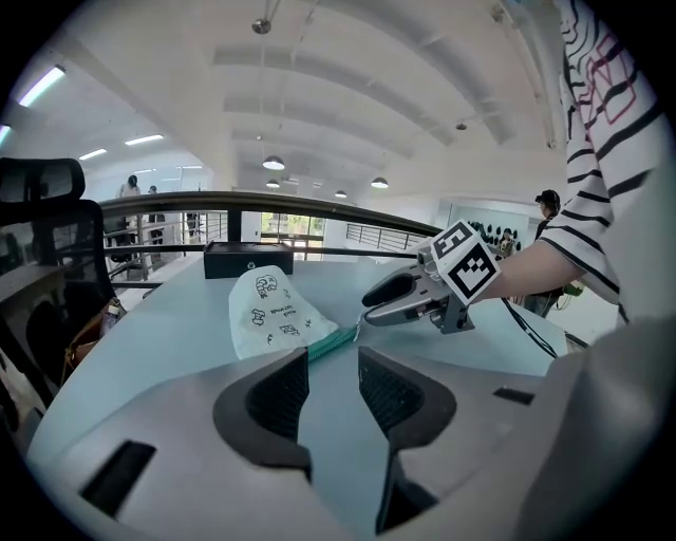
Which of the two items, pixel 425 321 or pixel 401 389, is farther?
pixel 425 321

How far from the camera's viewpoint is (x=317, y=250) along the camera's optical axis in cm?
79.3

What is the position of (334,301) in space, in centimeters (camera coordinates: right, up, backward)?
(-0.7, -7.2, -35.7)

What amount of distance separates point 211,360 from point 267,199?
0.62 m

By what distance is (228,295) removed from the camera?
30.3 centimetres

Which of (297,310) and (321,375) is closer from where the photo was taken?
(321,375)

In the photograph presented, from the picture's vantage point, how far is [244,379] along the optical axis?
52 mm

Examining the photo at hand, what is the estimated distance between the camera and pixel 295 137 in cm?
366.2

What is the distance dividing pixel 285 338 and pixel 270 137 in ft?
17.70

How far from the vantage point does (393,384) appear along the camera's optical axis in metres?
0.07

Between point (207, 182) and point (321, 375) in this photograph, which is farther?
point (207, 182)

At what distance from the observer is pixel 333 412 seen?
130 millimetres

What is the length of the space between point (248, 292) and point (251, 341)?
0.260ft

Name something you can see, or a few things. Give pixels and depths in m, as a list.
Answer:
- pouch (269, 313): 0.217 m

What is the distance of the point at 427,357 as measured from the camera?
214 millimetres

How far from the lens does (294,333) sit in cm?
21.2

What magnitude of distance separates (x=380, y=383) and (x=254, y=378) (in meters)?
0.06

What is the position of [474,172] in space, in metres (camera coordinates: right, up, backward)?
(3.840, 2.733, -3.227)
